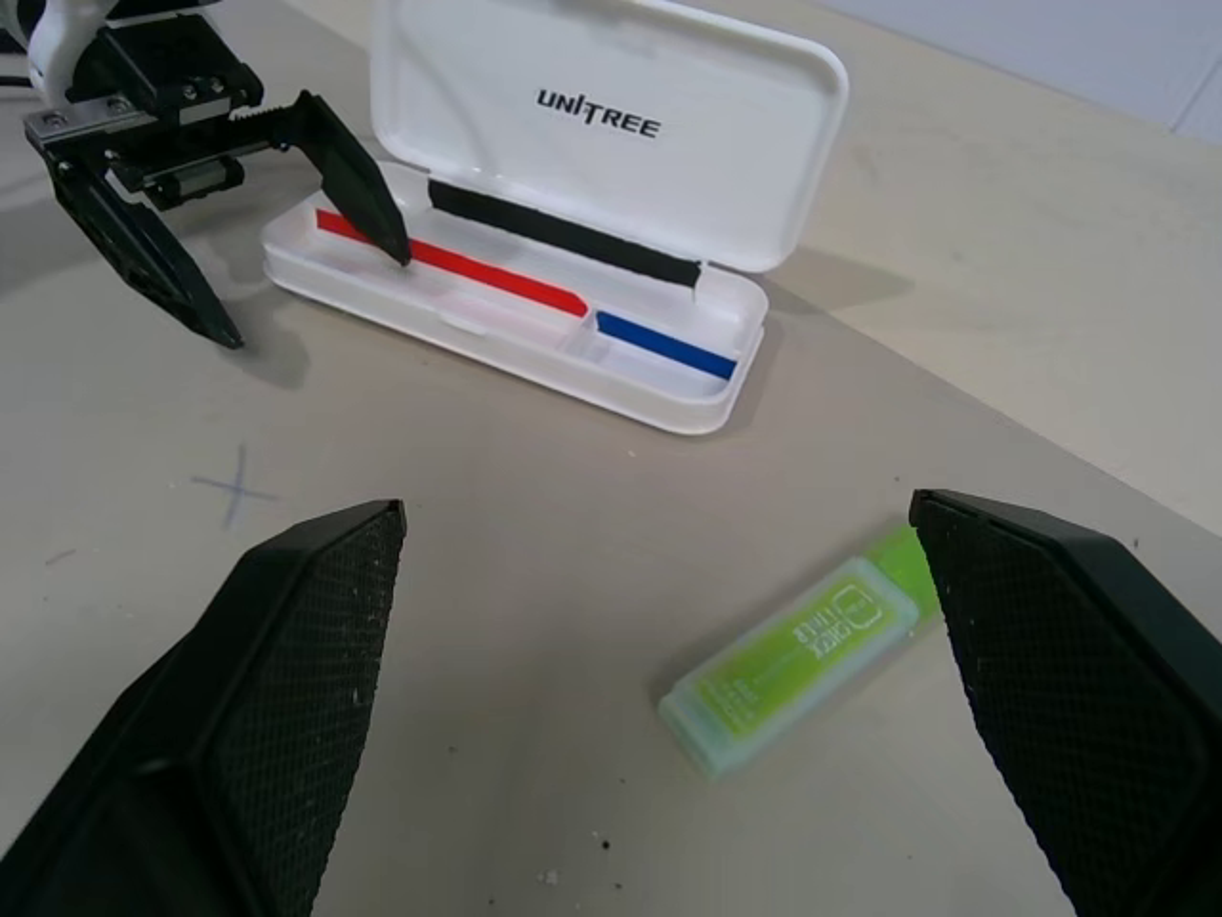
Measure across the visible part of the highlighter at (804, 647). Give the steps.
Actual size: about 2.5 cm
Opposite edges: (778, 611), (835, 688)
Size in the image = sqrt((835 - 778)^2 + (688 - 611)^2) = 96 px
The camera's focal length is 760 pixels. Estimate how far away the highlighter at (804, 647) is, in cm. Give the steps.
Depth = focal length * actual size / size in the image = 760 * 2.5 / 96 = 19.8 cm
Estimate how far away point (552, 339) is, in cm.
30.6
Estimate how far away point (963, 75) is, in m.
0.578
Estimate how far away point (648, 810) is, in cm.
18.5
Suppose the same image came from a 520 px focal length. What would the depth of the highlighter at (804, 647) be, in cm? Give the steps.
Depth = focal length * actual size / size in the image = 520 * 2.5 / 96 = 13.5 cm
